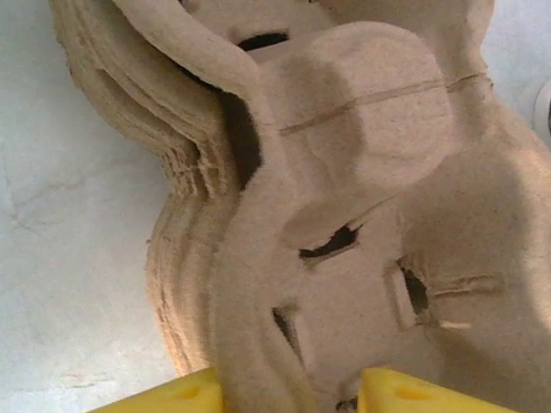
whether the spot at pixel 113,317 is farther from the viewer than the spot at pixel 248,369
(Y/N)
Y
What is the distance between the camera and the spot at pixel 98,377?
0.19 m
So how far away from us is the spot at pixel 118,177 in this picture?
0.20 m
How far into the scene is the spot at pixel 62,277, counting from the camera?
0.19 m
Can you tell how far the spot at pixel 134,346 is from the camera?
0.20 m
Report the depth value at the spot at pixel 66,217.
0.19 m
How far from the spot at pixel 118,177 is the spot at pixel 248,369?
0.13 m
